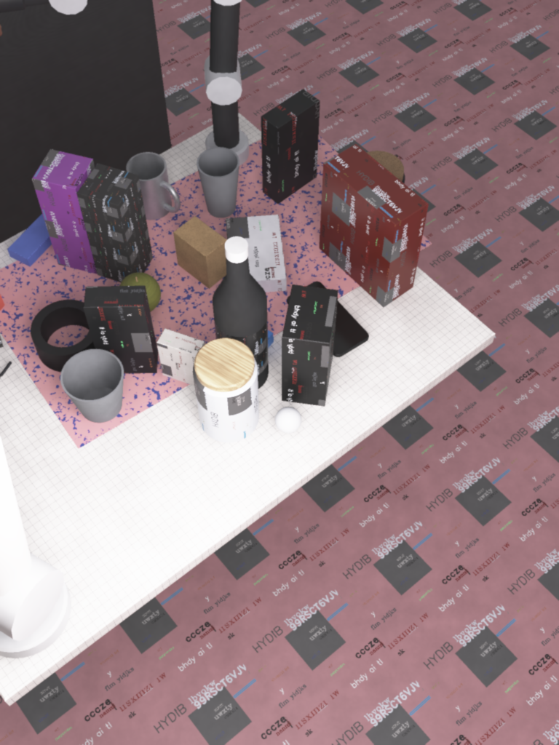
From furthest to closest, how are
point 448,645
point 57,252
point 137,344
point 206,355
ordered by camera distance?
point 448,645
point 57,252
point 137,344
point 206,355

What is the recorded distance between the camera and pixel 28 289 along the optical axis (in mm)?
1569

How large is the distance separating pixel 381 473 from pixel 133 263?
82.9 cm

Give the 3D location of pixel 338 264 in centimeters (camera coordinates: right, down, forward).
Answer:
(9.9, -18.0, 158.9)

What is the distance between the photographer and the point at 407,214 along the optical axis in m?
1.391

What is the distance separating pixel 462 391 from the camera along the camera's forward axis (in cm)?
221.3

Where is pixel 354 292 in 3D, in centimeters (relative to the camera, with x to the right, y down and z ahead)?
(12.2, -13.2, 156.7)

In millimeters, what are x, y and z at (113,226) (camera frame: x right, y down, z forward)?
(-252, -222, 1454)

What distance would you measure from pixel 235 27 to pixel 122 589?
34.20 inches

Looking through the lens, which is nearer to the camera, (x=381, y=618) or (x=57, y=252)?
(x=57, y=252)

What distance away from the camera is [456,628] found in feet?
6.264

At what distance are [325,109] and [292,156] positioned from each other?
119.4 cm

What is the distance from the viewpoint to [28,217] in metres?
2.024

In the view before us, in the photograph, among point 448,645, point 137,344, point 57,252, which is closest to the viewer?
point 137,344

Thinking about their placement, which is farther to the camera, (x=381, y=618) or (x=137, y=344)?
(x=381, y=618)

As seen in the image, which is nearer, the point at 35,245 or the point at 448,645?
the point at 35,245

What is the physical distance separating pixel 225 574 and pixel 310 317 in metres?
0.825

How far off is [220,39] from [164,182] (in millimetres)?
245

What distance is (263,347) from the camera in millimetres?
1387

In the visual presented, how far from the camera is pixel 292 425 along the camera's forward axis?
4.576 ft

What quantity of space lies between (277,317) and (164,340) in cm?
21.8

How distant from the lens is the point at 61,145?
1.951m

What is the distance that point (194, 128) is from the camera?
8.817 ft
